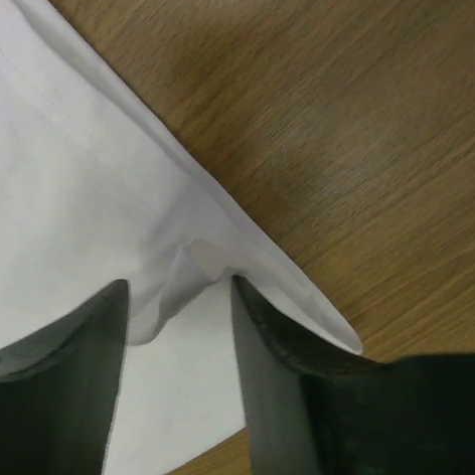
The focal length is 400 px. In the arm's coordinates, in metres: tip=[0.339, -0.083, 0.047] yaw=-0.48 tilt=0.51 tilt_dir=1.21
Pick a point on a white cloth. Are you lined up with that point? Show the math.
White cloth: pixel (28, 185)
Spot straight below the gripper: (183, 265)
Error right in the picture ≈ -0.061 m
Error up in the picture ≈ 0.035 m
Picture right, in the arm's axes = (cos(yaw), sin(yaw)) = (cos(-0.48), sin(-0.48)) = (0.887, -0.462)
Picture up, in the arm's axes = (-sin(yaw), cos(yaw)) = (0.462, 0.887)
Move = error right × picture right + error up × picture up = -0.061 × (0.887, -0.462) + 0.035 × (0.462, 0.887) = (-0.038, 0.059) m
Goal = tip + move = (0.339, -0.083) + (-0.038, 0.059) = (0.301, -0.024) m
Length of the move = √((-0.038)² + 0.059²) = 0.070 m
Lined up (within 0.02 m)? 0.070 ≥ 0.02, so no
